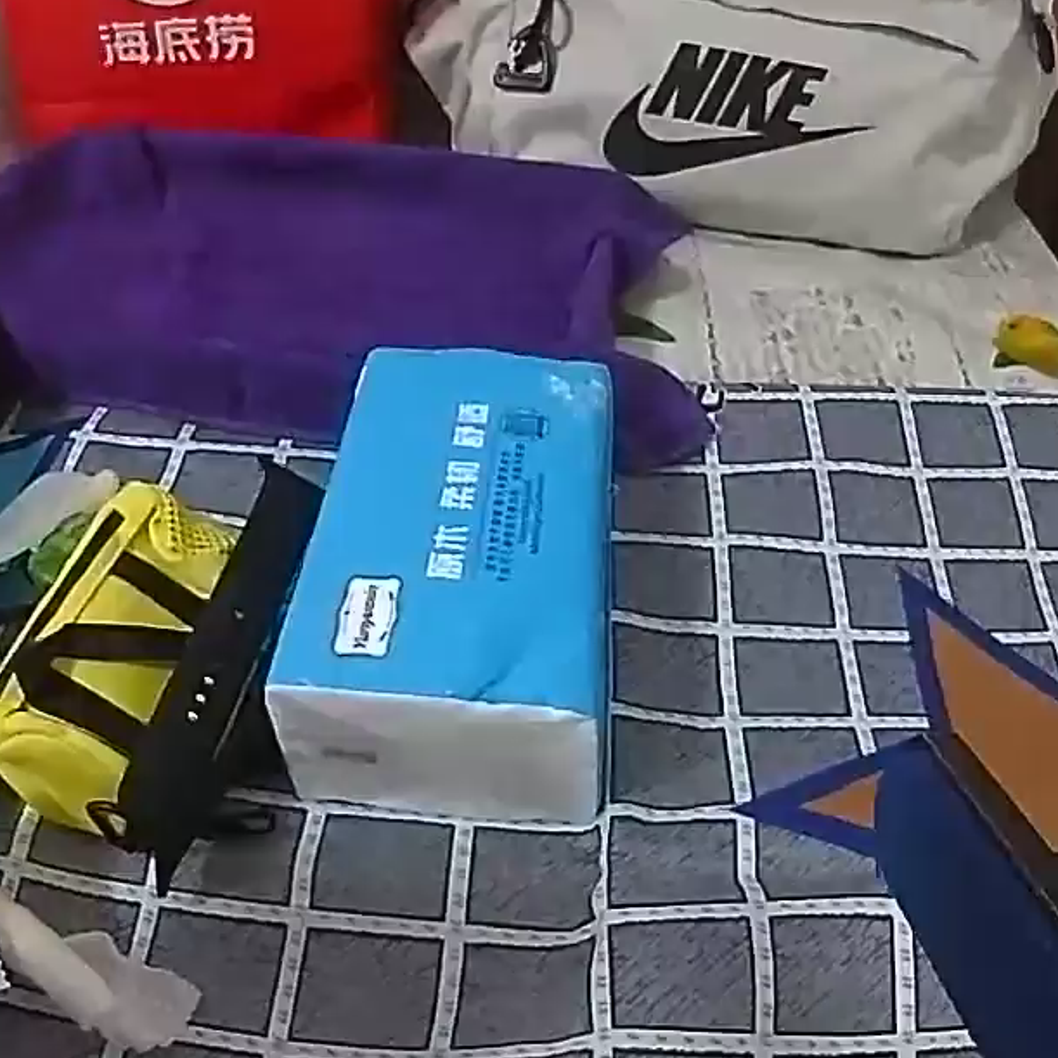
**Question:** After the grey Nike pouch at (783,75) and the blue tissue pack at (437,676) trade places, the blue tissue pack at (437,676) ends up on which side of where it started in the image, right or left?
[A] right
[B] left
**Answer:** A

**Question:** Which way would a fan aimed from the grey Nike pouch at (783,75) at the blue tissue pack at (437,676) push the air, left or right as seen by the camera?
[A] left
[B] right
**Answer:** A

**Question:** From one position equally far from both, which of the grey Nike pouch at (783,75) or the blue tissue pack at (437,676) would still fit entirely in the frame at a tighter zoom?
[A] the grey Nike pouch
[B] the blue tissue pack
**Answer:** B

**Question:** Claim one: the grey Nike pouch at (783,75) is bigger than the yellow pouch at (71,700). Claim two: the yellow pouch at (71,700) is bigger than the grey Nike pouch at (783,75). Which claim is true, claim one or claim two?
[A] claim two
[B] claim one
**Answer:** B

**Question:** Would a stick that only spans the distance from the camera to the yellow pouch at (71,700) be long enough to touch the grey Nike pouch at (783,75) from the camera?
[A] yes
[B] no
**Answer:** B

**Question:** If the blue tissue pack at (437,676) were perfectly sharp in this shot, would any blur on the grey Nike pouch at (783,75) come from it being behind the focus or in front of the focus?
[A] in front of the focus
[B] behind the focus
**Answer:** B

